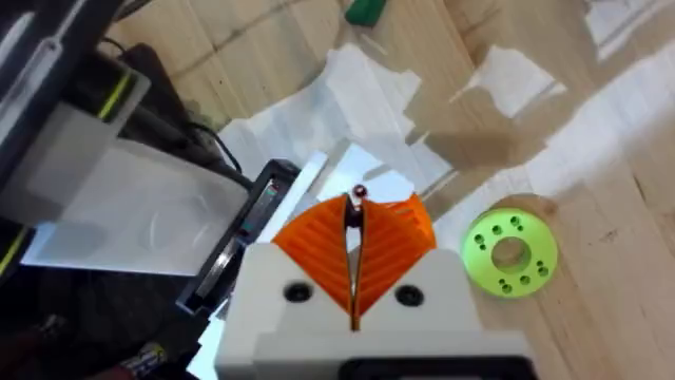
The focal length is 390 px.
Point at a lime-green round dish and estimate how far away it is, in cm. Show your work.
Location: (514, 280)
Endpoints: (467, 232), (551, 274)
Size in the image = sqrt((551 - 467)^2 + (274 - 232)^2) = 94 px
True size: about 9.1 cm
Distance from the camera = focal length * true size / size in the image = 390 * 9.1 / 94 = 37.8 cm
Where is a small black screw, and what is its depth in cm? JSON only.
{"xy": [408, 293], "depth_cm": 11.6}
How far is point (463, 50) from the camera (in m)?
0.381
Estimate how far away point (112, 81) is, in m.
0.142
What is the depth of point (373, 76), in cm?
39.4
